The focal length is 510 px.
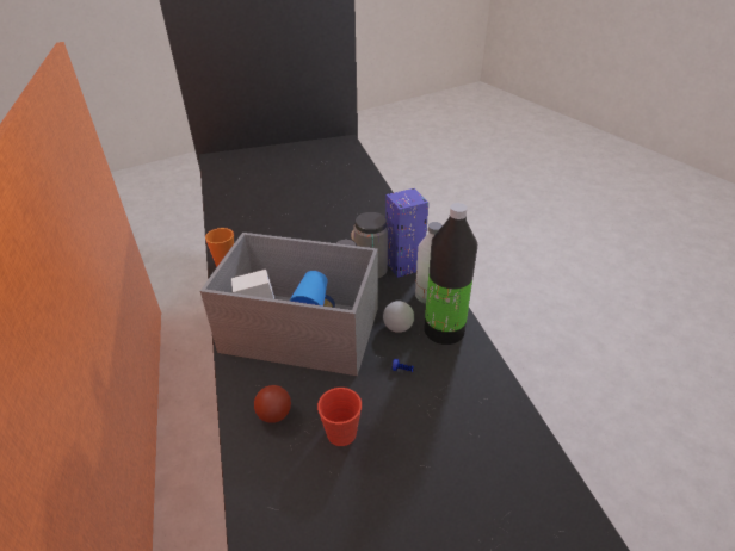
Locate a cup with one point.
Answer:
[340,410]

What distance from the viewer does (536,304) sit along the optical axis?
2.200 meters

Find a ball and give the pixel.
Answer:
(272, 403)

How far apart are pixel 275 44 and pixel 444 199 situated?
1.480 m

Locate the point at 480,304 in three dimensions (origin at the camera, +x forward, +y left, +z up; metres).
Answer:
(2.204, -0.488, -0.126)

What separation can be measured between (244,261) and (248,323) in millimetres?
186

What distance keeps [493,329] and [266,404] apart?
54.29 inches

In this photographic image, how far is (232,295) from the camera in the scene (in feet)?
3.115

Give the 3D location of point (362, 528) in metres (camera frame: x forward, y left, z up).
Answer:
(0.782, 0.008, -0.388)

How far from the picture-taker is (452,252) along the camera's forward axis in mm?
930

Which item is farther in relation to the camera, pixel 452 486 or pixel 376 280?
pixel 376 280

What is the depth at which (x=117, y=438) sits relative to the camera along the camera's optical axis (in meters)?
1.315

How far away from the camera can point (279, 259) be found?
44.36 inches

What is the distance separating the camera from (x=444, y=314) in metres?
1.023

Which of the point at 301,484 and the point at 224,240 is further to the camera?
the point at 224,240

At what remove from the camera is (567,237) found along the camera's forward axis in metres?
2.587

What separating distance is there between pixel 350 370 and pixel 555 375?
3.835ft

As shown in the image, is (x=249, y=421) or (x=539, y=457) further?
(x=249, y=421)

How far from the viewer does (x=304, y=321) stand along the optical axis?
3.112 ft
